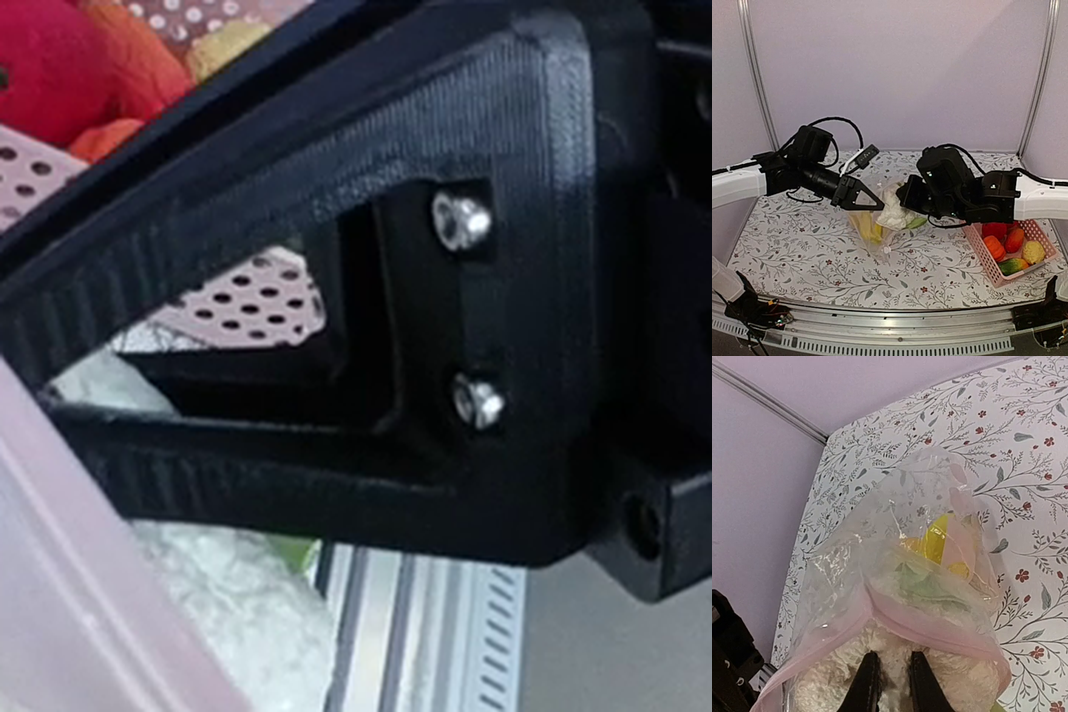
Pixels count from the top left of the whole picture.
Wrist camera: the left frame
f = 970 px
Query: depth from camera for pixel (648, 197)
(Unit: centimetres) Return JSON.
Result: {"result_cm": 10.1}
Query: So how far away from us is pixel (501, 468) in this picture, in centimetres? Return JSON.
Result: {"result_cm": 10.9}
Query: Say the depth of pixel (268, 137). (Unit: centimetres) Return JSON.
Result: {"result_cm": 9.3}
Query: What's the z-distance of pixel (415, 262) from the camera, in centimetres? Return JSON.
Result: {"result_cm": 10.8}
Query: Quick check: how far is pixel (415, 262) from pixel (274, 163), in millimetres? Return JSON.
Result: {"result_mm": 23}
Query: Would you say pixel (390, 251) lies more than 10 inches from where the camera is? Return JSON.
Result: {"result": false}
